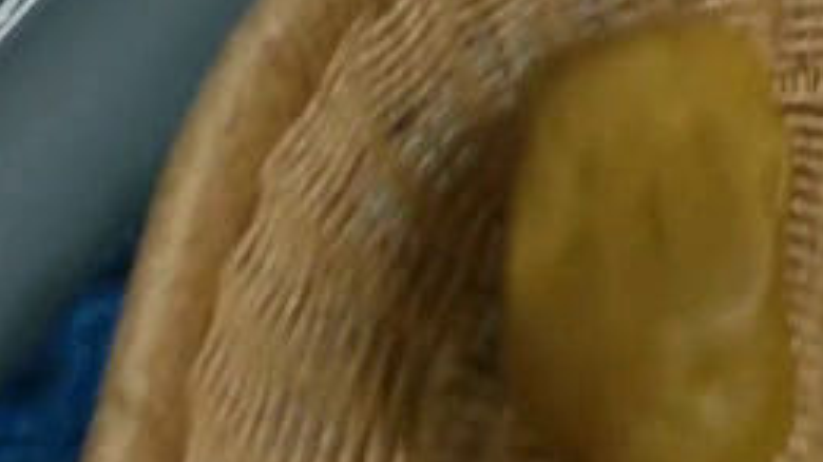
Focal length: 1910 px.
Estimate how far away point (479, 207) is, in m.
0.40
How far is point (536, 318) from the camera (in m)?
0.34
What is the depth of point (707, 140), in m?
0.34
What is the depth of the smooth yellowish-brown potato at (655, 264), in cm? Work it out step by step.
Real size ≈ 5.0 cm
Endpoints: (504, 264), (786, 264)
Apparent size = 786 − 504 = 282 px
Distance from the camera = focal length × real size / apparent size = 1910 × 5.0 / 282 = 33.9 cm
